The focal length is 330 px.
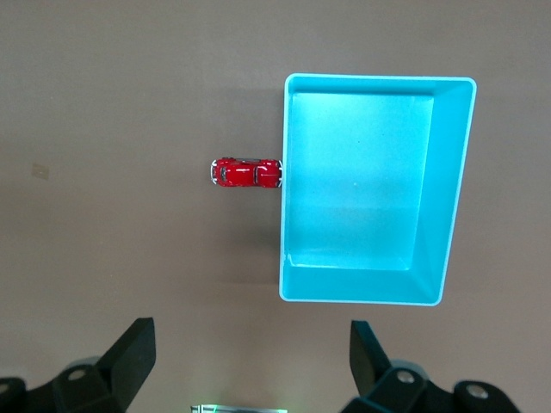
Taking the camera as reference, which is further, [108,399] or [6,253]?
[6,253]

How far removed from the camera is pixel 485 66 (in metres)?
0.50

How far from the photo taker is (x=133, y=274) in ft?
1.98

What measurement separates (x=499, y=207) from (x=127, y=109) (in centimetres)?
63.3

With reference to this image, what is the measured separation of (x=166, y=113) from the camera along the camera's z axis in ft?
1.74

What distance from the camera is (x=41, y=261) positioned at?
0.60m

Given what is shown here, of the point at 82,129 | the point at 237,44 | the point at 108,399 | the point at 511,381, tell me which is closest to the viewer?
the point at 108,399

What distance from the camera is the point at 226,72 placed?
0.51 m

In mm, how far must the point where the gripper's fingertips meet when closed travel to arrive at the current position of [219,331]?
506

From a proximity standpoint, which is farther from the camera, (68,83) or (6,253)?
(6,253)

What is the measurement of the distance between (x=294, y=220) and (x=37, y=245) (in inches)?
18.26

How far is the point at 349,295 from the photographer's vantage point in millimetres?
508

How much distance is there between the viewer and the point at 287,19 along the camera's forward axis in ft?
1.61

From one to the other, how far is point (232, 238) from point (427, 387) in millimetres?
496

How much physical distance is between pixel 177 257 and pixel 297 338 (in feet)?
0.88

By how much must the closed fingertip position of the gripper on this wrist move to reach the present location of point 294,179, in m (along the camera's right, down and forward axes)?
(0.038, -0.107, 0.392)

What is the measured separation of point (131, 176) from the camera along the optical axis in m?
0.56

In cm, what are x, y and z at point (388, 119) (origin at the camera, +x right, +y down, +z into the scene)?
(17.6, -14.0, 52.5)

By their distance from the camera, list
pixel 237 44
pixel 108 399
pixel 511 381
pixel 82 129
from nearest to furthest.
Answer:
pixel 108 399 < pixel 237 44 < pixel 82 129 < pixel 511 381

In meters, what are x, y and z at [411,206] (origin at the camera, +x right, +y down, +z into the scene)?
(0.226, -0.003, 0.560)

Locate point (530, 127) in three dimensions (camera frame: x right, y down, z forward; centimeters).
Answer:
(39.9, -12.7, 52.1)

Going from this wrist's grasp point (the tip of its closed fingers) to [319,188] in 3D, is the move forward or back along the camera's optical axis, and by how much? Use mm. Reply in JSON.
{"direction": "forward", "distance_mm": 394}

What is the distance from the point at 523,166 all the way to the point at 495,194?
0.06m

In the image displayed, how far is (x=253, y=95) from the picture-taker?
0.52 m

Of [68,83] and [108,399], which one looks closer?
[108,399]

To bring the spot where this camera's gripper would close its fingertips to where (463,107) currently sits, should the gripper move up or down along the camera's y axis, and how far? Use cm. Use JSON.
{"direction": "up", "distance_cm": 19.1}

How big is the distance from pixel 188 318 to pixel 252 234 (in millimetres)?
208
